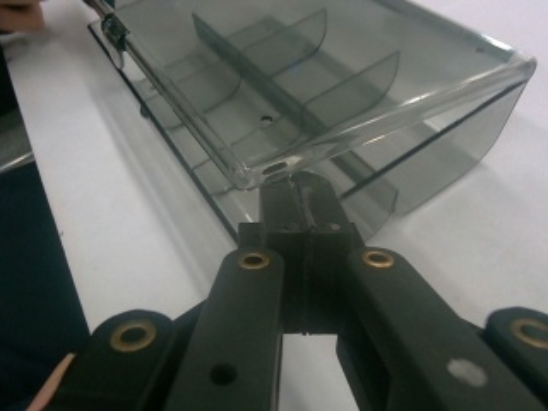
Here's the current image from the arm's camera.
Prompt: i need the depth for the surface at (300, 120)
(Unit: meters)
Response: 0.189 meters

Prompt: i need the depth for the surface at (381, 190)
(Unit: meters)
Response: 0.130 meters

Prompt: i need the depth for the surface at (492, 288)
(Unit: meters)
Response: 0.139 meters

Prompt: i need the depth for the surface at (334, 218)
(Unit: meters)
Response: 0.086 meters

Prompt: i need the depth for the surface at (163, 288)
(Unit: meters)
Response: 0.155 meters

Prompt: i need the depth for the surface at (129, 315)
(Unit: meters)
Response: 0.061 meters

Prompt: Estimate the distance that separates the surface at (300, 120) and the surface at (495, 290). (Unit: meters)
Response: 0.113 meters

